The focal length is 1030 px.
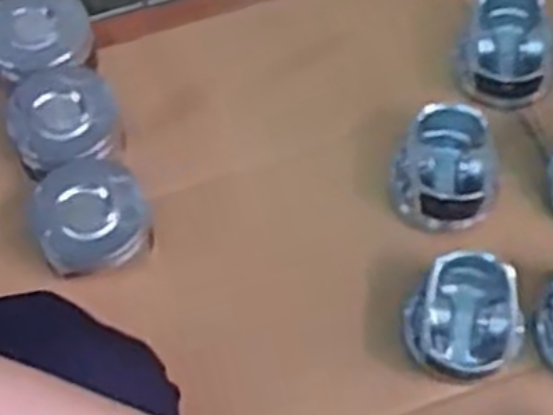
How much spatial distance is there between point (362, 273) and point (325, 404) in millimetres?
96

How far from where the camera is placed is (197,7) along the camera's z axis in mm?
793

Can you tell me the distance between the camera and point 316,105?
74.1cm

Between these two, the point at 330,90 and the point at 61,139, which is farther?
the point at 330,90

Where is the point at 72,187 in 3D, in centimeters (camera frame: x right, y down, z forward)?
(-13.1, -1.3, 65.9)

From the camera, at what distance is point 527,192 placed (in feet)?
2.336

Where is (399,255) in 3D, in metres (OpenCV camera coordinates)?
(0.084, 0.032, 0.695)

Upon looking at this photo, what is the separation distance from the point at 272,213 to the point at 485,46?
0.194 metres

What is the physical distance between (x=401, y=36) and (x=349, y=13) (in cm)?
4.5

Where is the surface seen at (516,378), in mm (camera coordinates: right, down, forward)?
(155, 111, 663)

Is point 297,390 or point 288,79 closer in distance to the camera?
point 297,390

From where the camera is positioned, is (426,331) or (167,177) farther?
(167,177)

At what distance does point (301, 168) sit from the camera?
72.1 centimetres

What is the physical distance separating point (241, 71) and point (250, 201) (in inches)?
4.10

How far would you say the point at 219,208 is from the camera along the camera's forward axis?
0.710 meters

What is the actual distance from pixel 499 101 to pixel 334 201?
0.140 meters

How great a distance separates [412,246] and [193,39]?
229 millimetres

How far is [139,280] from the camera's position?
2.240ft

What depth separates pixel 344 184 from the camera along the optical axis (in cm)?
71.5

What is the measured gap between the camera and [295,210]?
2.332 ft

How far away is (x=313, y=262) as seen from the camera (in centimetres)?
69.7
